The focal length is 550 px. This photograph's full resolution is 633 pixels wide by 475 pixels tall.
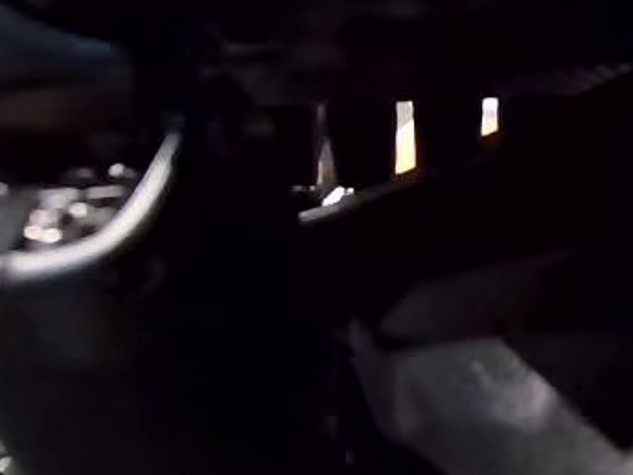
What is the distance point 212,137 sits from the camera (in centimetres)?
6.0

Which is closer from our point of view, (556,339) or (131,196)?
(131,196)

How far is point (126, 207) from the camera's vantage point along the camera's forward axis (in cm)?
5.3

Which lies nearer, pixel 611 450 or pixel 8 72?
pixel 8 72

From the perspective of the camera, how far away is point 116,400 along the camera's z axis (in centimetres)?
5.8

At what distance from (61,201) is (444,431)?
9.9cm

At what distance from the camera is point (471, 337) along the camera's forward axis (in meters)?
0.114

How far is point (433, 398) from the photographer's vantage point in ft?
0.417

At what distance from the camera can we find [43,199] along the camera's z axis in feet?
0.190

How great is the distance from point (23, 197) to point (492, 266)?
0.246 ft

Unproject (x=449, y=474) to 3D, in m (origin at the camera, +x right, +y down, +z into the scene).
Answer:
(0.030, 0.053, 0.123)

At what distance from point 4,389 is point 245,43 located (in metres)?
0.042

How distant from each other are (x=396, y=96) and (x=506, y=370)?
0.073 m

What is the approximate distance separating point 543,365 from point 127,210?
0.305 feet

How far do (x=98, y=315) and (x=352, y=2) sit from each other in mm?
38

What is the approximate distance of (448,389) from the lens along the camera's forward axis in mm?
124

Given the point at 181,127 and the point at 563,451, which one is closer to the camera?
the point at 181,127

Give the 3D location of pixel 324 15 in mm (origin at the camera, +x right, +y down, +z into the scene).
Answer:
(1, -22, 54)

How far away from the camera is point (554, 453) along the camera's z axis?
4.38 inches

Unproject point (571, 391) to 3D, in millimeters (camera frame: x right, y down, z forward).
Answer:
(51, 31, 110)

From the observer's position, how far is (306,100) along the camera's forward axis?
70 millimetres
